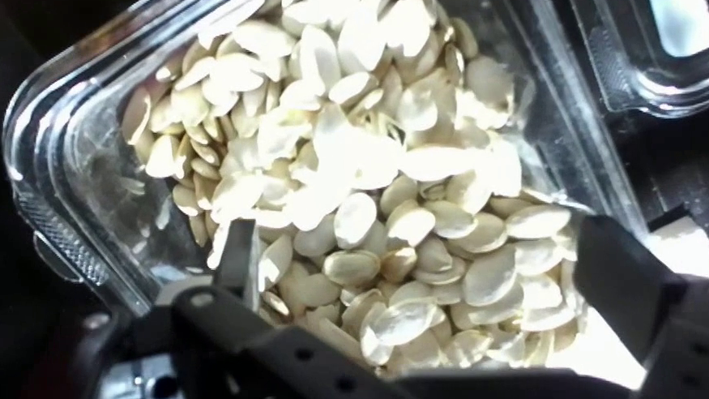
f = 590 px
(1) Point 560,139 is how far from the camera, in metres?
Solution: 0.176 m
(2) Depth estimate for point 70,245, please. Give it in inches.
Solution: 6.7 in
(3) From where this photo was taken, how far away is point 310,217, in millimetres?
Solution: 190 mm
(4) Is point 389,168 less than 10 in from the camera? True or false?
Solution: true
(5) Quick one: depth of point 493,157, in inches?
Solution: 7.2 in
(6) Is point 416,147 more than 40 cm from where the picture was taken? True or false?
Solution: false
